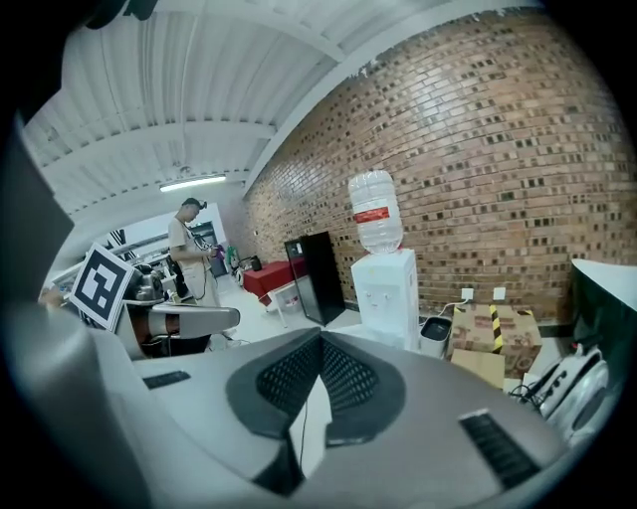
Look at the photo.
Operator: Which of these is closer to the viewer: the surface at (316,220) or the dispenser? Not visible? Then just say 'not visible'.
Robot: That's the dispenser.
